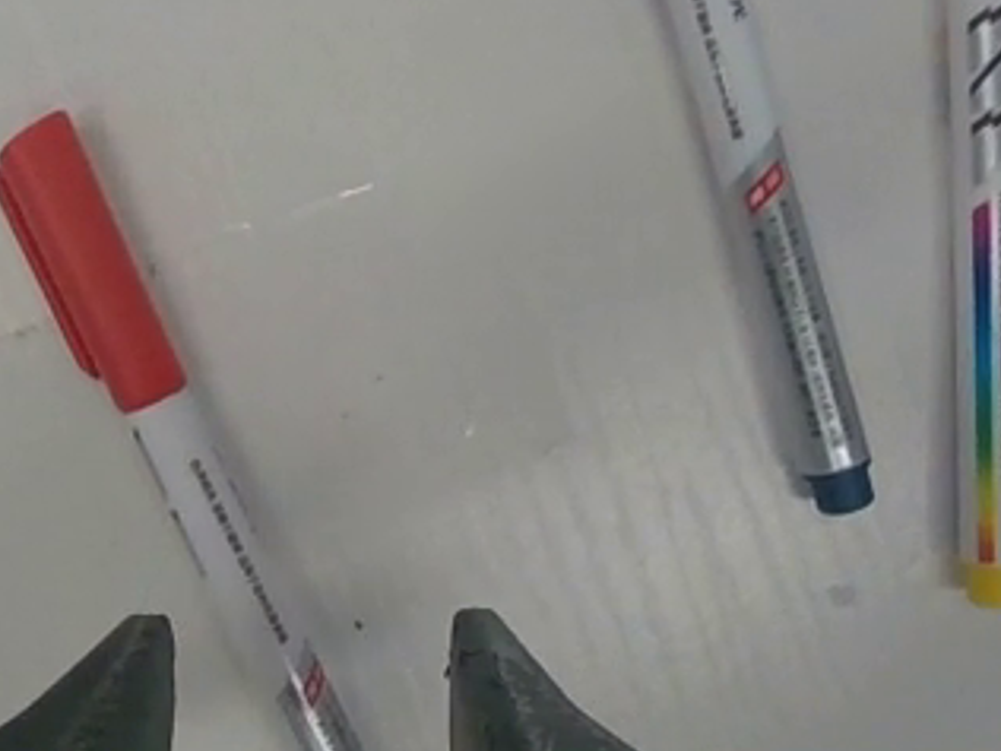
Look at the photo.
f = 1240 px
### Measure the width of the red cap at (x=42, y=182) from the image.
13 mm

### length the red cap at (x=42, y=182) please
(1) 41 mm (2) 23 mm (3) 8 mm (4) 13 mm
1

### Say the depth of the red cap at (x=42, y=182).
(1) 167 mm (2) 105 mm
1

